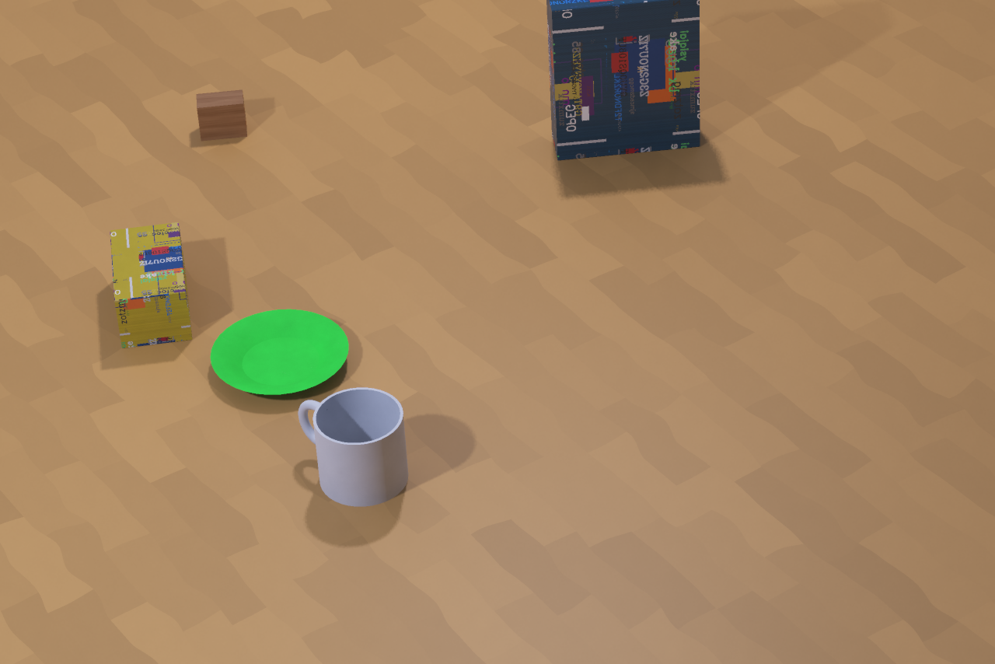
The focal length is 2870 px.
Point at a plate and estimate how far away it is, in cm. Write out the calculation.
Position in the image: (279, 351)
Edge pixels: (211, 352), (347, 352)
Span in pixels = 347 − 211 = 136 px
True span ≈ 14.8 cm
Distance from the camera = focal length × true span / span in pixels = 2870 × 14.8 / 136 = 312.3 cm
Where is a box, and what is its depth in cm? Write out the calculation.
Position in the image: (150, 285)
Edge pixels: (114, 289), (185, 281)
Span in pixels = √((185 − 114)² + (289 − 281)²) = 71 px
True span ≈ 7.8 cm
Distance from the camera = focal length × true span / span in pixels = 2870 × 7.8 / 71 = 315.3 cm
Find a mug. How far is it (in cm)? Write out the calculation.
Position in the image: (358, 445)
Edge pixels: (343, 389), (376, 504)
Span in pixels = √((376 − 343)² + (504 − 389)²) = 120 px
True span ≈ 12.3 cm
Distance from the camera = focal length × true span / span in pixels = 2870 × 12.3 / 120 = 294.2 cm
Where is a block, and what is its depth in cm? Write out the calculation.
Position in the image: (221, 115)
Edge pixels: (219, 91), (223, 139)
Span in pixels = √((223 − 219)² + (139 − 91)²) = 48 px
True span ≈ 5.7 cm
Distance from the camera = focal length × true span / span in pixels = 2870 × 5.7 / 48 = 340.8 cm
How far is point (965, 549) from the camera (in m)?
2.81
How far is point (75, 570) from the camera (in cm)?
284.0
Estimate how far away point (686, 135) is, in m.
3.37
